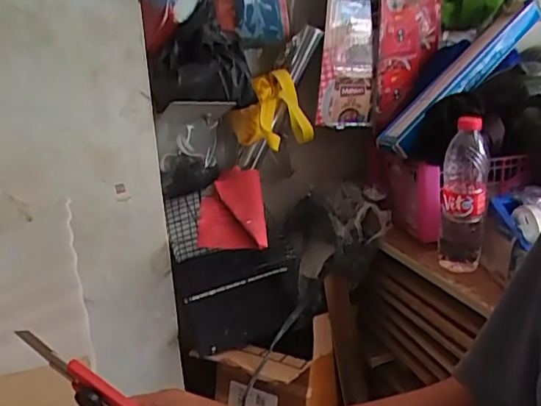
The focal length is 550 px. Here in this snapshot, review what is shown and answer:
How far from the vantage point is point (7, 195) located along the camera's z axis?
780mm

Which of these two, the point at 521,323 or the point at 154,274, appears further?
the point at 154,274

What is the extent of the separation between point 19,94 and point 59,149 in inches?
3.52

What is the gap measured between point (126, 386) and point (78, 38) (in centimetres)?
56.9

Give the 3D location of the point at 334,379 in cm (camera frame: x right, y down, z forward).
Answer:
(11.0, 30.5, 94.0)

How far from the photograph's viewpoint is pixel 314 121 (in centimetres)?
94.6

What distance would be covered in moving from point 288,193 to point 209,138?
9.27 inches

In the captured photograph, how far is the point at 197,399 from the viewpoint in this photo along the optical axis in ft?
1.36

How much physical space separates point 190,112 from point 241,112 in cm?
9.1

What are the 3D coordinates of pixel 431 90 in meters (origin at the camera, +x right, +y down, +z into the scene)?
(0.266, -0.186, 0.900)

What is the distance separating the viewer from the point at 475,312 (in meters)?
0.76

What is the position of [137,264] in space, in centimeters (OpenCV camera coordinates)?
(-21.1, 9.8, 86.7)

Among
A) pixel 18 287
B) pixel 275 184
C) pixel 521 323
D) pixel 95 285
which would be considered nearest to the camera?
pixel 521 323

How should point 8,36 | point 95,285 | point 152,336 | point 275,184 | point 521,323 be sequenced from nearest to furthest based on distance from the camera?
point 521,323 → point 8,36 → point 95,285 → point 152,336 → point 275,184

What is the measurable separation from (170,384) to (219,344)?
12.2 centimetres

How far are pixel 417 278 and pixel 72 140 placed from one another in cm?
55.9

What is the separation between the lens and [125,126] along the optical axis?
2.542 feet

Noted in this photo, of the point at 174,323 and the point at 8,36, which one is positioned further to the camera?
the point at 174,323

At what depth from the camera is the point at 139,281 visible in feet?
2.90

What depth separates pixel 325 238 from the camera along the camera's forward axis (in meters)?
0.95

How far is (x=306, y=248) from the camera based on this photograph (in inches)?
37.83

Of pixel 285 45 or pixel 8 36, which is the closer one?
pixel 8 36

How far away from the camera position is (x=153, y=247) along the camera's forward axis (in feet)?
2.82
